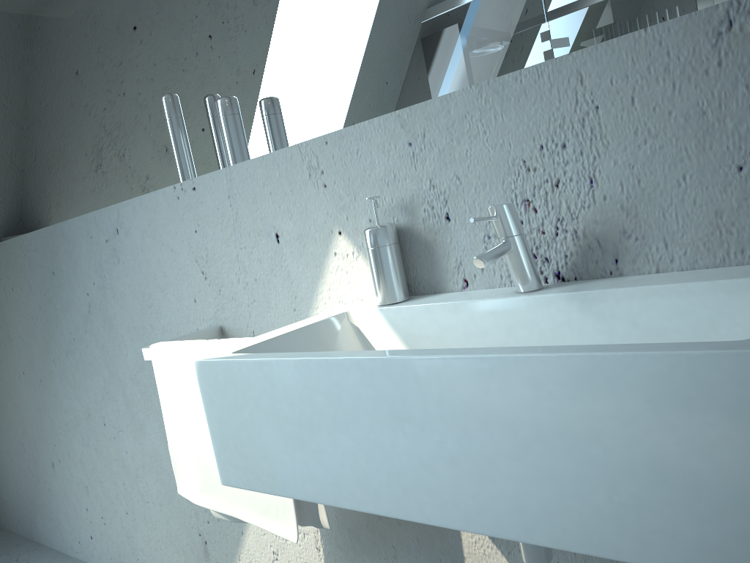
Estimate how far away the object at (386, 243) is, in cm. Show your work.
Edge pixels: (374, 196), (394, 304)
Real size: about 19.9 cm
Size in pixels = sqrt((394 - 374)^2 + (304 - 196)^2) = 110 px
Focal length: about 650 px
Distance = focal length * real size / size in pixels = 650 * 19.9 / 110 = 117.6 cm
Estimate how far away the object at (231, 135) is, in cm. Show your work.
Edge pixels: (226, 96), (240, 162)
Real size: about 15.7 cm
Size in pixels = sqrt((240 - 226)^2 + (162 - 96)^2) = 67 px
Distance = focal length * real size / size in pixels = 650 * 15.7 / 67 = 152.3 cm
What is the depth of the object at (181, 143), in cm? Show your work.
Edge pixels: (169, 93), (189, 179)
Real size: about 22.3 cm
Size in pixels = sqrt((189 - 169)^2 + (179 - 93)^2) = 88 px
Distance = focal length * real size / size in pixels = 650 * 22.3 / 88 = 164.7 cm
